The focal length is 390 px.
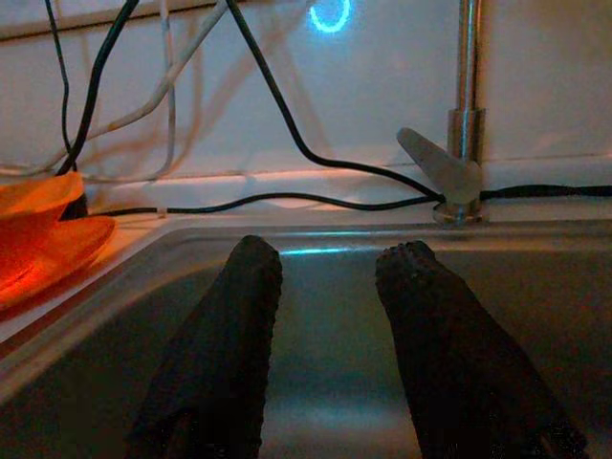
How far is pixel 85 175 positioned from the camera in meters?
0.43

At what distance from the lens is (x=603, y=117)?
0.32 m

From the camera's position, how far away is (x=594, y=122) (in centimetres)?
32.2

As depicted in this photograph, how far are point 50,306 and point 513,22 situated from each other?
40.1 centimetres

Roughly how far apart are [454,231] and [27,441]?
0.29 metres

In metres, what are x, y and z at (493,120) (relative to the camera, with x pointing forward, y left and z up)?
(0.337, -0.165, 0.092)

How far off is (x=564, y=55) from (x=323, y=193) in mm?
229

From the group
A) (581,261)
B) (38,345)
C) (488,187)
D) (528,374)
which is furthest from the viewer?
(488,187)

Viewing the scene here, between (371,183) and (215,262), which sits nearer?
(215,262)

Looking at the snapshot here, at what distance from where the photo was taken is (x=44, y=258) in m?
0.30

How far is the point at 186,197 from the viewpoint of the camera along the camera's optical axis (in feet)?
1.35

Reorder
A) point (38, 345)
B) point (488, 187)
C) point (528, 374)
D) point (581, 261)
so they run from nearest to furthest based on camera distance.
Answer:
point (528, 374) → point (38, 345) → point (581, 261) → point (488, 187)

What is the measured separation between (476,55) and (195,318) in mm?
287

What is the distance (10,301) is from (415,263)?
0.27 m

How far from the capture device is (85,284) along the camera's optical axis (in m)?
0.28

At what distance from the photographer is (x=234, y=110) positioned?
378mm

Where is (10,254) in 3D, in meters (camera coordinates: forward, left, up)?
(0.250, 0.193, -0.019)

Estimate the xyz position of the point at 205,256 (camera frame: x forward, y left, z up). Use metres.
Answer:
(0.309, 0.081, -0.025)

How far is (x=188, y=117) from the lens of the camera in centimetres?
38.9

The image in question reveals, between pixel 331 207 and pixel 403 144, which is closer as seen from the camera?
pixel 403 144

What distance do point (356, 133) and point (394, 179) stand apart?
57 millimetres

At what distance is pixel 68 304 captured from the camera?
0.809 ft

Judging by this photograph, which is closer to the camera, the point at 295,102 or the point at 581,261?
the point at 581,261
